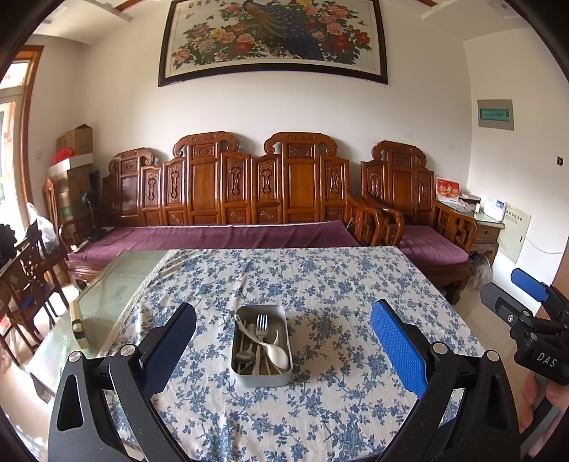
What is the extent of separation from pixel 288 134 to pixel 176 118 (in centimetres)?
89.1

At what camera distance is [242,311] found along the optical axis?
0.54 meters

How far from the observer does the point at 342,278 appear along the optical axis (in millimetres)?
744

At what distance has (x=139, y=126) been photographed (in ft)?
4.39

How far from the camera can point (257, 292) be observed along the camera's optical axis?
0.68m

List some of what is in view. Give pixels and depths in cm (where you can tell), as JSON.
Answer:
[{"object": "glass-topped table", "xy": [110, 284]}, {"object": "carved wooden sofa", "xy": [231, 199], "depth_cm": 151.6}, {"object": "metal spoon", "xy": [245, 356], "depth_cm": 42.3}, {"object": "matching armchair", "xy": [420, 213], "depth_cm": 155.0}, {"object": "grey metal tin", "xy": [249, 379], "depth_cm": 35.9}, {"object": "blue-flowered tablecloth", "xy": [320, 284], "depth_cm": 71.1}]

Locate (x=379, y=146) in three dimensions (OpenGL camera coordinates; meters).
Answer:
(0.733, 0.727, -1.446)

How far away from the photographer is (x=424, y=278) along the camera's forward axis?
72.0cm

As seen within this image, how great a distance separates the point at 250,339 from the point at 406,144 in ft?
5.84

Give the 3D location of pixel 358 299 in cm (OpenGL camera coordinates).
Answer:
(23.3, -17.8, -64.0)

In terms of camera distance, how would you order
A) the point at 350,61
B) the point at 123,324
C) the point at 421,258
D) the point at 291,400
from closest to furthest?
the point at 291,400, the point at 123,324, the point at 421,258, the point at 350,61

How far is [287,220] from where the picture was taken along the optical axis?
1559 mm

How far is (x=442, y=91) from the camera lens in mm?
1227

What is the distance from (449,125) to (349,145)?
1.08m

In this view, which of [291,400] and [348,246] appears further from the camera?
[348,246]

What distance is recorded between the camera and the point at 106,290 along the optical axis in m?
0.61

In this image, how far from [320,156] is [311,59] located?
2.585 ft

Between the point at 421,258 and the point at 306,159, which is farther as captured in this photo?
the point at 306,159
